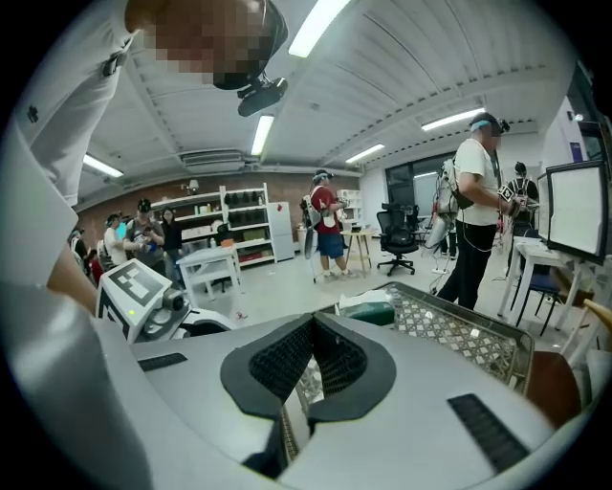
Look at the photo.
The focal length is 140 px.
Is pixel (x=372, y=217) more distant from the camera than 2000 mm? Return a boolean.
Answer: true
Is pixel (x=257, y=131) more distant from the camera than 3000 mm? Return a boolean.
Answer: false
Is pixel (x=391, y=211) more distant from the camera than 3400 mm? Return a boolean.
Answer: false
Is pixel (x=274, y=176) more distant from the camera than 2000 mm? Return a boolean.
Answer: true
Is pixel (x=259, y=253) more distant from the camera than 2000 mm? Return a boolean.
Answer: true
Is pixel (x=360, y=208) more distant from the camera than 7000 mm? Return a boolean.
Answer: false
